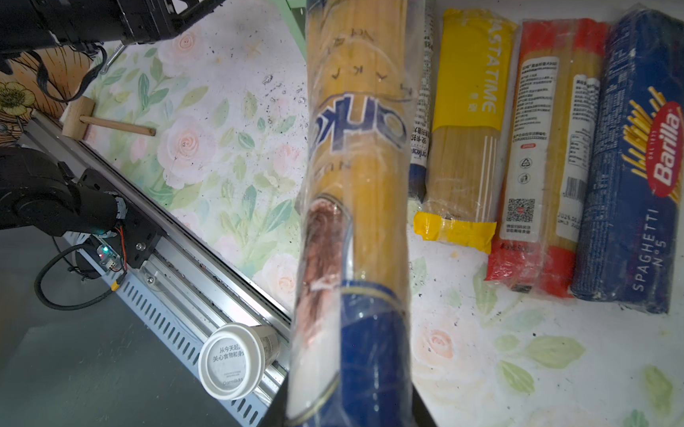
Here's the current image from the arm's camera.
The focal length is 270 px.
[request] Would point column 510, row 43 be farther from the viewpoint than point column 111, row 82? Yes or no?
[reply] No.
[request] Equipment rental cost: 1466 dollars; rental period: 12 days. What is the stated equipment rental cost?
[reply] 1466 dollars
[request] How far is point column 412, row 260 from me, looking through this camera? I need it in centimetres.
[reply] About 31.8 centimeters.
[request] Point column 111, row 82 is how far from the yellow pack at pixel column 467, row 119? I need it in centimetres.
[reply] About 60.6 centimeters.
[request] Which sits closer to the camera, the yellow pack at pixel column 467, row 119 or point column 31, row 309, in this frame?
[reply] The yellow pack at pixel column 467, row 119.
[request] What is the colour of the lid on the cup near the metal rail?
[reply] The lid of the cup is white.
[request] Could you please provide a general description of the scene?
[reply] Several packs of long, thin pasta lie side by side on a floral-patterned surface, while another pack is held close to the camera. To the left are a metal rail, black mechanical parts with wiring, a small wooden mallet and a white lidded cup.
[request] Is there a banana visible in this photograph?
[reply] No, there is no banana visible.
